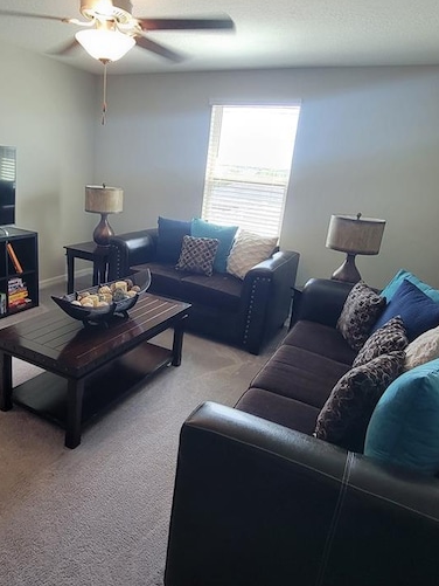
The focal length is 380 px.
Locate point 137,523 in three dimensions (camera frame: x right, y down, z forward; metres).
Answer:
(-0.37, 0.98, 1.66)

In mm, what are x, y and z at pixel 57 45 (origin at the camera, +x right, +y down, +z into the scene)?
(-1492, -2273, 3244)

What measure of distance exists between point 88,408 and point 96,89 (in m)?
3.89

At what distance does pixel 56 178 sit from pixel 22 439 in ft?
10.3

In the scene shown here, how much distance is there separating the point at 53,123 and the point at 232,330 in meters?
2.95

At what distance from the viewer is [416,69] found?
11.2 feet

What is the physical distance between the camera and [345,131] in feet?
12.1

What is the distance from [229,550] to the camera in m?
1.22

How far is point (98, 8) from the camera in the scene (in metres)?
1.71

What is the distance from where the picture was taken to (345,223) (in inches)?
126

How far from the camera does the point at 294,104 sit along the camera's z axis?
380cm

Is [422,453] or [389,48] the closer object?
[422,453]

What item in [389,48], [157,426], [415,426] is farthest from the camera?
[389,48]

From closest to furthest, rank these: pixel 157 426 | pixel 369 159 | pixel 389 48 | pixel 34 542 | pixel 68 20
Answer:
pixel 34 542 → pixel 68 20 → pixel 157 426 → pixel 389 48 → pixel 369 159

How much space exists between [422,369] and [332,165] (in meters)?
2.91

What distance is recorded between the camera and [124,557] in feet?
4.96

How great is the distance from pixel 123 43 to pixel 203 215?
2547mm

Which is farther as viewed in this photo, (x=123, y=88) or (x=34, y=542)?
(x=123, y=88)

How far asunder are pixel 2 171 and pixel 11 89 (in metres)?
0.87

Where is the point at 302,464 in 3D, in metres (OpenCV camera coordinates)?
(0.21, 0.46, 1.11)

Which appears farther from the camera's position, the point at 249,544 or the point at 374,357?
the point at 374,357

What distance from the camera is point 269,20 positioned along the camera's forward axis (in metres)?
2.55

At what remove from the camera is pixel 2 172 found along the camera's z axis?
3.17 metres
